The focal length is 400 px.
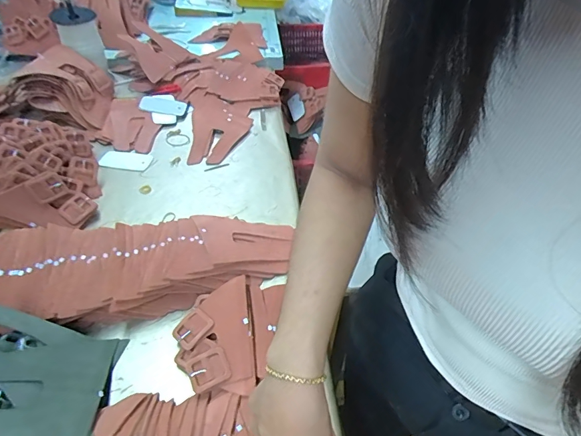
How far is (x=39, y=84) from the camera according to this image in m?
0.903

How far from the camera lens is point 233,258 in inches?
25.29

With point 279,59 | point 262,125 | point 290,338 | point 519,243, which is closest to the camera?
point 519,243

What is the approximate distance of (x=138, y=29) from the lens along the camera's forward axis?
1.202 m

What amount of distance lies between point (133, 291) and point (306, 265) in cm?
32.5

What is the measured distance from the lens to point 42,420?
0.457 metres

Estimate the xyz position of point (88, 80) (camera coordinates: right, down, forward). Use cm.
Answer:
(-45.9, -31.4, 96.3)

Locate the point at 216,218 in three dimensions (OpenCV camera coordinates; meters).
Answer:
(-0.131, 0.000, 0.735)

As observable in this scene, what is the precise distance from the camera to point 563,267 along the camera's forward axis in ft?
0.588

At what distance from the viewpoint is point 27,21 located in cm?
112.7

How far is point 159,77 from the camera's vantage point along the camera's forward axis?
1011 millimetres

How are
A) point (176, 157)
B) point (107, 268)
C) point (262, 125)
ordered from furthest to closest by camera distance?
point (262, 125) → point (176, 157) → point (107, 268)

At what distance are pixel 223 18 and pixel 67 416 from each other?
4.057ft

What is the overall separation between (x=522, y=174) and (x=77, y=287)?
59.1cm

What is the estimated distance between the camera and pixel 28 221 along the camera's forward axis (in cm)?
73.2

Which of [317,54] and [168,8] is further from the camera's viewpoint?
[317,54]

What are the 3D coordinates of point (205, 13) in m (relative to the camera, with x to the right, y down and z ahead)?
(-0.280, -0.682, 1.373)

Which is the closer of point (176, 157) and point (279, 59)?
point (176, 157)

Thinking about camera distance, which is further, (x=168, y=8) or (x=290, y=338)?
(x=168, y=8)

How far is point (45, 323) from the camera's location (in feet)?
1.808

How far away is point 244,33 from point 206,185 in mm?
623

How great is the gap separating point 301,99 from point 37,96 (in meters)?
0.733

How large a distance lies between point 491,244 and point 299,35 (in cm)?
178.1
